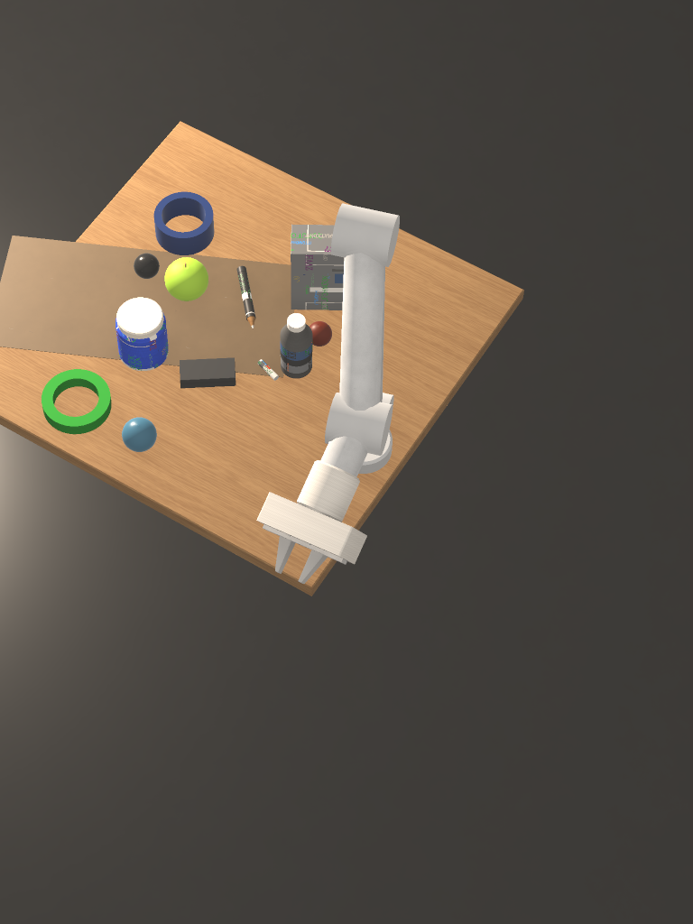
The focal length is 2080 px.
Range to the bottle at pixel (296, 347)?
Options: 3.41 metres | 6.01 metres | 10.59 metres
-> 3.41 metres
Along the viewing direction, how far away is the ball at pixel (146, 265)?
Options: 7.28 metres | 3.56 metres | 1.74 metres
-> 3.56 metres
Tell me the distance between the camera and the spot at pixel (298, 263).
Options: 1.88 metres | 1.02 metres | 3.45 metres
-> 3.45 metres
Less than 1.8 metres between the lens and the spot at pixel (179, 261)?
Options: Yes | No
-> No
